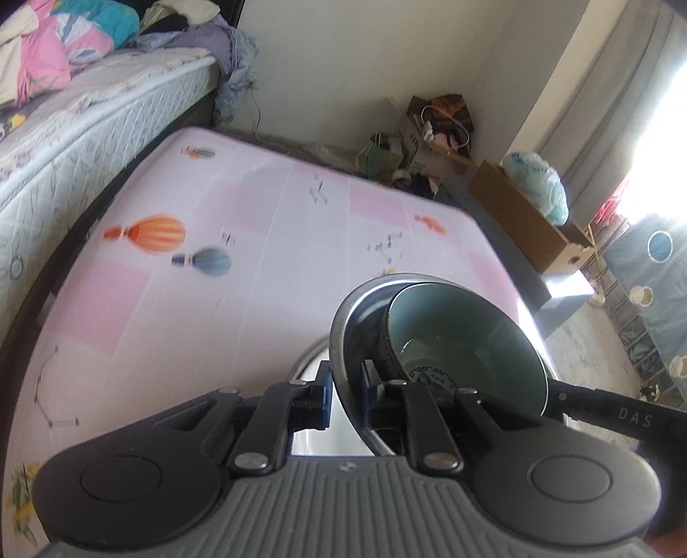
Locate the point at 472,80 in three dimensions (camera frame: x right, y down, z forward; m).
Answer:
(0.701, -1.180, 1.387)

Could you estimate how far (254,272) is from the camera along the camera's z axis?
31.7 centimetres

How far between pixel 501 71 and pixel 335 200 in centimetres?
141.5

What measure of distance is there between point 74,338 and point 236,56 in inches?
56.18

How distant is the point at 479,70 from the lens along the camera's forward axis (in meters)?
1.312

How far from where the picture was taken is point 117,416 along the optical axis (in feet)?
0.582

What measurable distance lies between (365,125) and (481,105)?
0.656 m

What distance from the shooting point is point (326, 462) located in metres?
0.059

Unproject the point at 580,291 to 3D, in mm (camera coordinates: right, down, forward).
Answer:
(706, -7, 782)

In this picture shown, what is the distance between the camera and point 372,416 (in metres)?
0.101

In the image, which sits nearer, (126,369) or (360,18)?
(126,369)

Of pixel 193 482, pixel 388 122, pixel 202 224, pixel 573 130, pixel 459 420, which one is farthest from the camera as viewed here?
pixel 388 122

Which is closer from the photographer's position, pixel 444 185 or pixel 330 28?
pixel 444 185

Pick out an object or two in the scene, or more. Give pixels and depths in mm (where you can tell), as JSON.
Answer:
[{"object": "teal ceramic bowl", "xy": [464, 339], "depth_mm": 202}, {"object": "steel bowl", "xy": [357, 318], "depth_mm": 164}, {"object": "steel plate", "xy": [338, 441], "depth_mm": 223}, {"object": "pink table", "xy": [180, 301], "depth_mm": 263}, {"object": "bed", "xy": [65, 129]}]

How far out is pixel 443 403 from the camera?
0.298ft

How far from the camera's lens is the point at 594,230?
190.0 cm

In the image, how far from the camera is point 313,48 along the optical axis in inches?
51.57

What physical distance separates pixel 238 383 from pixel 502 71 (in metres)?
1.708
